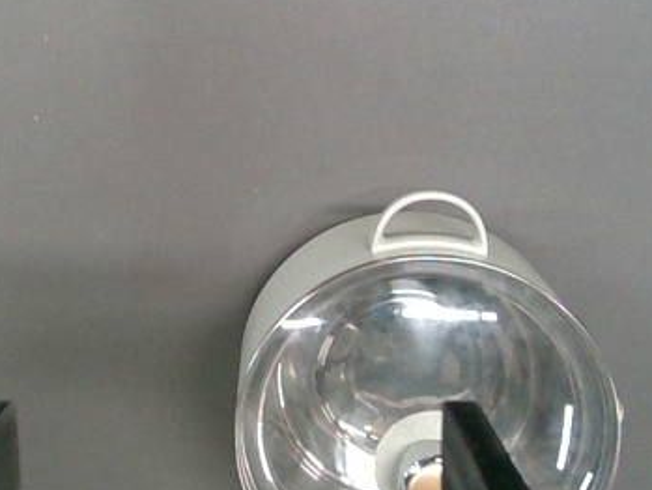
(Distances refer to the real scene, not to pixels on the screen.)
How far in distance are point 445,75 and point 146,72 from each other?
0.228m

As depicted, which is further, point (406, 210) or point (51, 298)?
point (51, 298)

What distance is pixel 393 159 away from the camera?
562 mm

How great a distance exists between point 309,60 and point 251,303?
197 mm

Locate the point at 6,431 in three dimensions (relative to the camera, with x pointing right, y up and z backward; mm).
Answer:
(-65, -38, -146)

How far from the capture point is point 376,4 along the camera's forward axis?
0.533 metres

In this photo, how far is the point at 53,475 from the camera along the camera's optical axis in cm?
61.1

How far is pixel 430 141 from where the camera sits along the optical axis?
56.0 centimetres

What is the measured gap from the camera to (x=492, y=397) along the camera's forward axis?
0.569 metres

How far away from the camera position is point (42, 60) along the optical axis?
529 millimetres

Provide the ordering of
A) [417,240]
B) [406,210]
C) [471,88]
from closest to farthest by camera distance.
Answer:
1. [417,240]
2. [406,210]
3. [471,88]

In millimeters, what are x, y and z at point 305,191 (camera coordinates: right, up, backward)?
(-17, 42, -564)

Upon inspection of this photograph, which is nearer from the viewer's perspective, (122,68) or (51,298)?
(122,68)

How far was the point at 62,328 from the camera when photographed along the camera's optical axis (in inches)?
22.85

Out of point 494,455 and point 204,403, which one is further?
point 204,403

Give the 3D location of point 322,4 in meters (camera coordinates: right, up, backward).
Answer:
(-0.003, 0.180, -0.530)

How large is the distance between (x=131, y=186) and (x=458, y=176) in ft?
0.835

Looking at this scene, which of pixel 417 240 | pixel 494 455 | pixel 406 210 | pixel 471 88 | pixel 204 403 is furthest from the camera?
pixel 204 403

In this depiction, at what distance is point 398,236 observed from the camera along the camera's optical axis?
46.4 cm

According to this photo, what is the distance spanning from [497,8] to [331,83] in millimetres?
136

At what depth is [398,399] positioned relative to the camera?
0.582 meters

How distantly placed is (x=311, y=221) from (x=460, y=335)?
14.1cm

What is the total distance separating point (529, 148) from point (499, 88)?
0.052m
